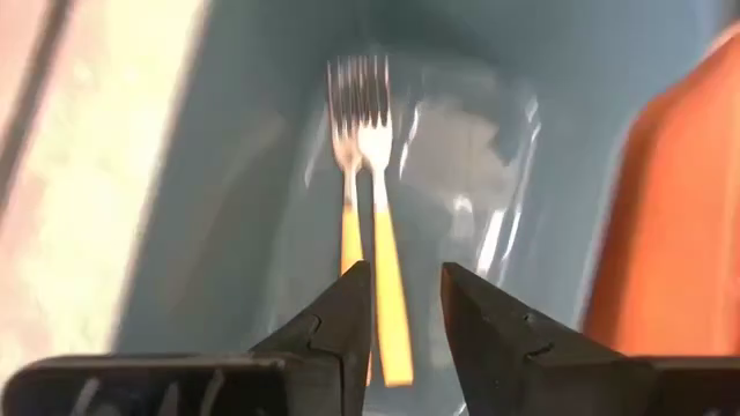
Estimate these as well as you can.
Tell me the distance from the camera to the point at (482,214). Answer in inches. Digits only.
9.6

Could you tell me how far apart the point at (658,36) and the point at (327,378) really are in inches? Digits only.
7.2

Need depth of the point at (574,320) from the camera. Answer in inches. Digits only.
6.7

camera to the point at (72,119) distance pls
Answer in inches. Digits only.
45.8

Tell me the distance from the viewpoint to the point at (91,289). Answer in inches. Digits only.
44.7

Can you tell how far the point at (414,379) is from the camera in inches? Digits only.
9.4

